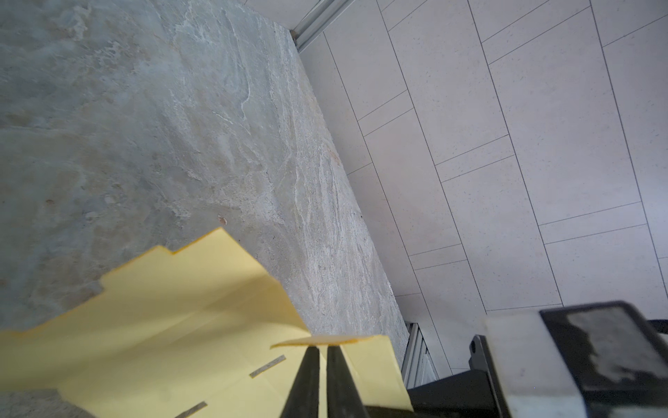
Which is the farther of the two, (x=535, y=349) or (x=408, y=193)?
(x=408, y=193)

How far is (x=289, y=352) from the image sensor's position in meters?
0.12

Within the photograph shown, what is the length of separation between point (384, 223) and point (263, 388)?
0.52m

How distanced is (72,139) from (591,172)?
0.69 meters

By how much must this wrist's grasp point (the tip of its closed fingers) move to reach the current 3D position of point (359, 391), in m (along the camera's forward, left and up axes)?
(0.043, -0.023, -0.042)

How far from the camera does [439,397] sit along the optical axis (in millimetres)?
142

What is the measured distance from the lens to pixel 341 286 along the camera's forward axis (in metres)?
0.40

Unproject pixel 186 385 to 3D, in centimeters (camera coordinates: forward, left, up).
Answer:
(11.3, 6.6, -7.4)

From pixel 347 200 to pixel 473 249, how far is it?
0.30 meters

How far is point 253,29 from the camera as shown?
1.303 feet

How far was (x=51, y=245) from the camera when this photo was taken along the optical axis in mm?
151

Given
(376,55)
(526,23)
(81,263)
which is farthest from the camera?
(376,55)

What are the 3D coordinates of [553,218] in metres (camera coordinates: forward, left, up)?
(0.441, -0.438, 0.007)

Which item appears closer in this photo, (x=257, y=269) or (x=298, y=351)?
(x=257, y=269)

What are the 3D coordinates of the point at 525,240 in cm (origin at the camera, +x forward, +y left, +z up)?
(47.1, -41.2, -3.4)

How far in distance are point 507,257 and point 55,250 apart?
665 mm

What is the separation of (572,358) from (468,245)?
51.0 centimetres

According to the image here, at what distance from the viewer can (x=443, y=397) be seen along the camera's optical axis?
14.1 cm

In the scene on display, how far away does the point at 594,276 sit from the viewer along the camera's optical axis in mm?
437

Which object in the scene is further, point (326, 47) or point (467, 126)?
point (326, 47)

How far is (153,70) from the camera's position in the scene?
0.781 ft

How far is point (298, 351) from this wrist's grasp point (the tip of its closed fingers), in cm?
3.3

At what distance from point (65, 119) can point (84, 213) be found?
0.226 ft

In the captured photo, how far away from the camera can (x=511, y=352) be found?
8.6 cm

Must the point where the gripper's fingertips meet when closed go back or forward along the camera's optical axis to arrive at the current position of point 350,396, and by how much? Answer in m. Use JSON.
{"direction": "back", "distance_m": 0.029}

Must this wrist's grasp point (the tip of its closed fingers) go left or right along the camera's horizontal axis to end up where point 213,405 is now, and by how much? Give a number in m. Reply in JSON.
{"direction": "left", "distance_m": 0.056}

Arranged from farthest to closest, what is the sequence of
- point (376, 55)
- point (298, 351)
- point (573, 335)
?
1. point (376, 55)
2. point (298, 351)
3. point (573, 335)
